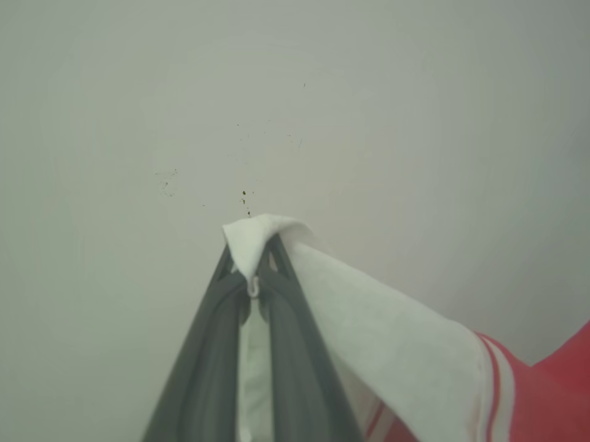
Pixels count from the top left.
The camera is separated from the pale wall near (118, 123) by 33.9 cm.
The distance from the camera to the spot at pixel (492, 170) comes out to 55.1 cm.
The straight-line distance between the pale wall near (118, 123) and the spot at pixel (492, 170) is 59.5 cm.
Measured in 3D, the distance from the spot at pixel (538, 147) to the spot at pixel (152, 229) is 68.5 cm.
In camera coordinates, the spot at pixel (255, 191) has a depth of 39.1 cm.
